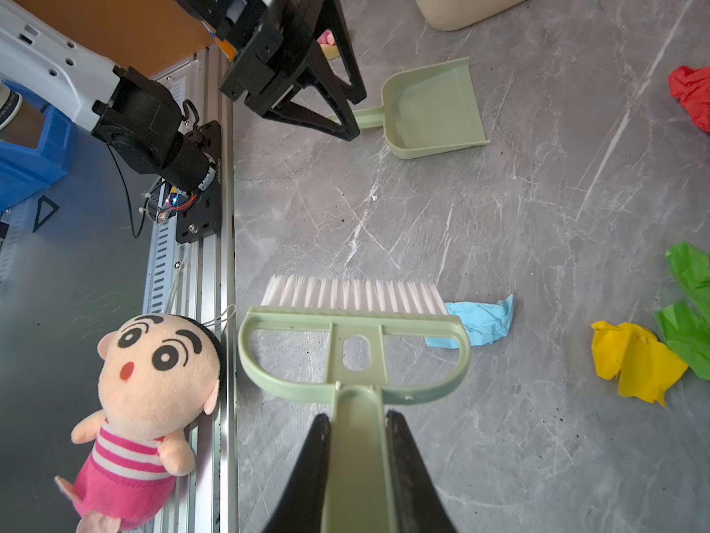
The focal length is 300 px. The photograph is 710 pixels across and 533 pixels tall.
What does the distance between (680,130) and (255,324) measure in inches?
16.08

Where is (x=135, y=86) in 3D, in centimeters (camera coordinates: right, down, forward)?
(-24.8, -19.0, 33.5)

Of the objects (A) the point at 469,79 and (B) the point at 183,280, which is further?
(B) the point at 183,280

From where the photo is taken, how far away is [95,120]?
1.044 feet

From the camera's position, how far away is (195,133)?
483mm

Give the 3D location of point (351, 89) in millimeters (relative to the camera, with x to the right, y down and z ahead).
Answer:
(-3, -148, 262)

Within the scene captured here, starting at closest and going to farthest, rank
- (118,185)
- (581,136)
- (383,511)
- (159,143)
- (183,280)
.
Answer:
(383,511) → (581,136) → (159,143) → (183,280) → (118,185)

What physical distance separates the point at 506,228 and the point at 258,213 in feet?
1.00

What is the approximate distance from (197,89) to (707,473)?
77.4 centimetres

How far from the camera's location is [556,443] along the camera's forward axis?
23.5 centimetres

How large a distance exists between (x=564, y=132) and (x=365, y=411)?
0.35m

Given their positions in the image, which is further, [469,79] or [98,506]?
[469,79]

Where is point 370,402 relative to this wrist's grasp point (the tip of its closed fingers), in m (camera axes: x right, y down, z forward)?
(0.005, -0.004, 0.009)

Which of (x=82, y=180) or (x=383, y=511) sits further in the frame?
(x=82, y=180)

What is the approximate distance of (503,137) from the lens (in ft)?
1.08

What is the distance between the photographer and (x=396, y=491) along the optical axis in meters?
0.07

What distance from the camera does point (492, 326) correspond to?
256mm

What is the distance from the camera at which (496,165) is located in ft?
1.06

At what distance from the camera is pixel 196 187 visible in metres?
0.43

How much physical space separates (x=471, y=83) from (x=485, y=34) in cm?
8.0

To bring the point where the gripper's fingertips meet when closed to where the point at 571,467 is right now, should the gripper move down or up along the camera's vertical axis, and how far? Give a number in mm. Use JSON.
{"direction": "down", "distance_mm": 95}

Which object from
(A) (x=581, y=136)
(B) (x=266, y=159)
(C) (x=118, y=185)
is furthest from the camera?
(C) (x=118, y=185)

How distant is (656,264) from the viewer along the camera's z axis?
0.822 feet

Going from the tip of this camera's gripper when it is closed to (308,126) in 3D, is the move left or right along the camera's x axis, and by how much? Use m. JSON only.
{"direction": "left", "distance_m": 0.039}

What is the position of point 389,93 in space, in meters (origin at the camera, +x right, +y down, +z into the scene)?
(0.045, -0.214, 0.387)

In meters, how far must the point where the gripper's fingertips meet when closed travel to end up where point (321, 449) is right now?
0.02

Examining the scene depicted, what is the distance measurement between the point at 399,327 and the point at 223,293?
305 millimetres
